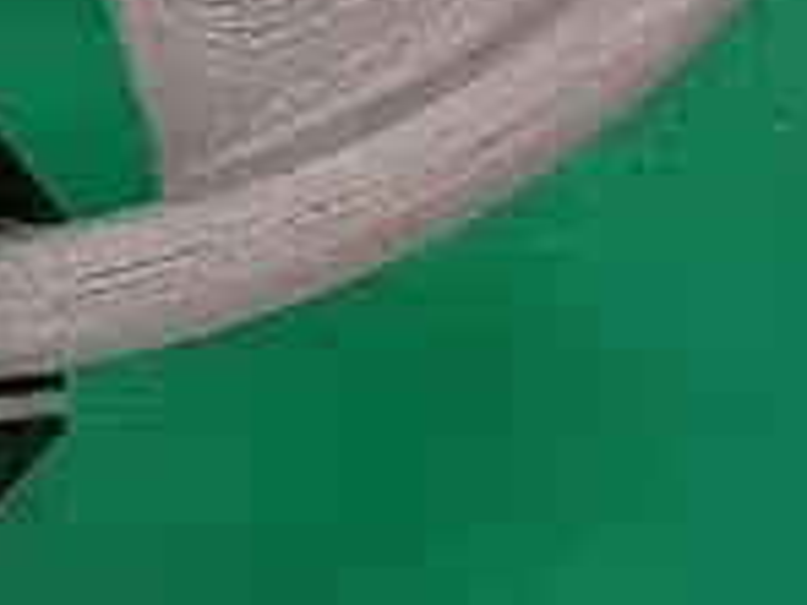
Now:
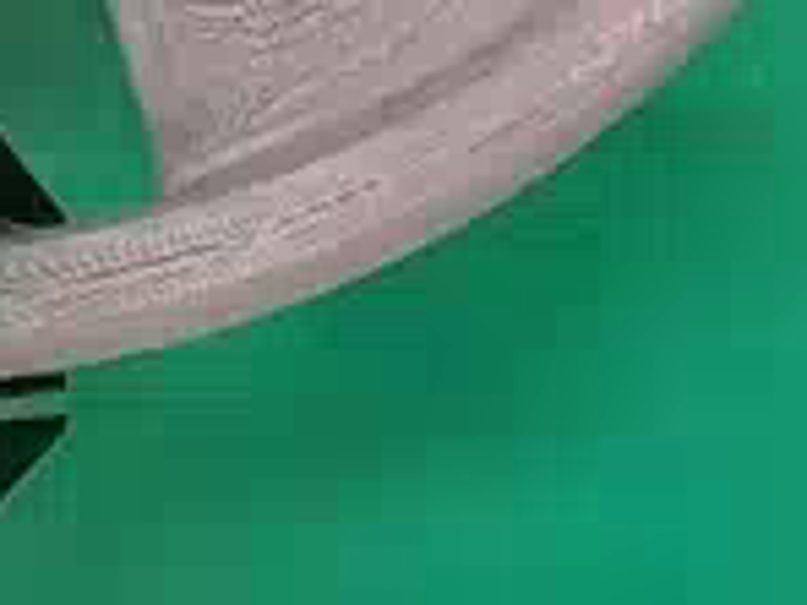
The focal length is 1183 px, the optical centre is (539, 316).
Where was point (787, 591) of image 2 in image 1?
[455, 493]
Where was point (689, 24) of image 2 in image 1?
moved
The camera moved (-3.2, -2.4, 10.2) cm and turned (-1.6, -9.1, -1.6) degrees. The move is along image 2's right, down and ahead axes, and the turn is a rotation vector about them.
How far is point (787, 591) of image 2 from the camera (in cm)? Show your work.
Same point in image 1: (455, 493)
Lens distortion: small
With the camera's turn undone = (455, 493) rotated by (1.6, 9.1, 1.6) degrees = (639, 460)
Disparity in x = 639 - 787 = -148 px
Pixels from centre = 639 - 539 = 100 px
Depth = (focal length * move right - pixels from centre * move ahead) / disparity = (1183 * (-3.2) - 100 * 10.2) / (-148) = (-3785.6 - 1020) / (-148) = -4805.6 / (-148) = 32.5 cm
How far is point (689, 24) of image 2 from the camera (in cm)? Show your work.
Same point in image 1: it moved, so can't triangulate
Depth by eye ≈ 12.8 cm
